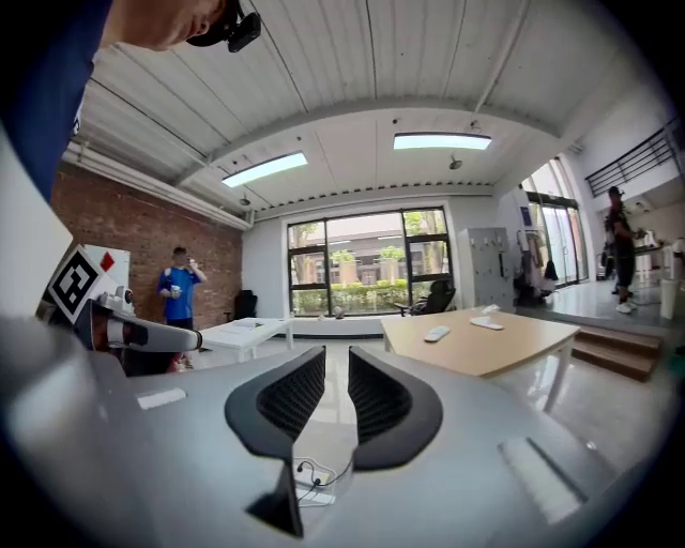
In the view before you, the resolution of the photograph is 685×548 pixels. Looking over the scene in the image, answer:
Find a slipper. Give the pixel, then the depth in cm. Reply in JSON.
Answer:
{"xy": [436, 334], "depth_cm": 78.3}

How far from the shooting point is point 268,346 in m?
2.60

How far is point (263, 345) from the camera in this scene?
8.684 ft

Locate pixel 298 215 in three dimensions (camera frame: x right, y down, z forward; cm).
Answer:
(-89.1, -112.2, 326.2)

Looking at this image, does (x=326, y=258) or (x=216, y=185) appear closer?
(x=216, y=185)

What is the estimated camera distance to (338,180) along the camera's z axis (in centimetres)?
253.7

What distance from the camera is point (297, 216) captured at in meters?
3.27

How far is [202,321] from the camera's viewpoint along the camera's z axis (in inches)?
88.99

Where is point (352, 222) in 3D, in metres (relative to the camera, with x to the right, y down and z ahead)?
(0.259, -0.990, 3.338)

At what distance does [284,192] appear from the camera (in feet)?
8.94

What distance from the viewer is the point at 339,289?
327.8cm

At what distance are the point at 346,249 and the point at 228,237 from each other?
253.2 centimetres

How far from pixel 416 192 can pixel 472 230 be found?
121.3 cm

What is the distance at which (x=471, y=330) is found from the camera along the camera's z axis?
2.503 feet

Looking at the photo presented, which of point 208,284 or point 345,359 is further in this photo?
point 208,284

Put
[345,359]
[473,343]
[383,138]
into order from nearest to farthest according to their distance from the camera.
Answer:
[473,343], [383,138], [345,359]

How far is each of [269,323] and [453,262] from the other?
10.618ft

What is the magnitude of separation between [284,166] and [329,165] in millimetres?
781
